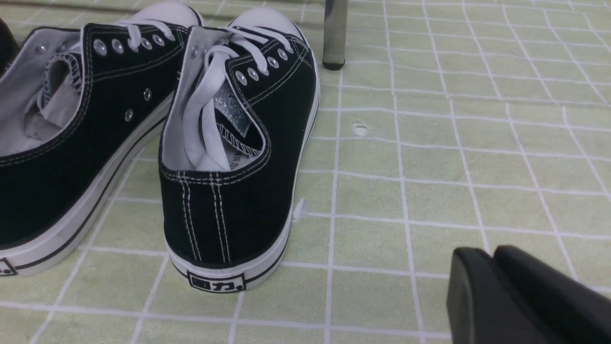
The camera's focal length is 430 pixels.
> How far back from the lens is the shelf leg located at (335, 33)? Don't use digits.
Sixteen inches.
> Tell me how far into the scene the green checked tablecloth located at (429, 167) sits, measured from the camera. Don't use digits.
Thirteen inches.
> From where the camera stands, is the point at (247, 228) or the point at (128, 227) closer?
The point at (247, 228).
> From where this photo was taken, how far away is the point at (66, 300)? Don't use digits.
Nine inches.
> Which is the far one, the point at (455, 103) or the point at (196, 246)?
The point at (455, 103).
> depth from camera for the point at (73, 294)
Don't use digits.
Ten inches.
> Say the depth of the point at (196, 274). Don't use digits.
Nine inches.
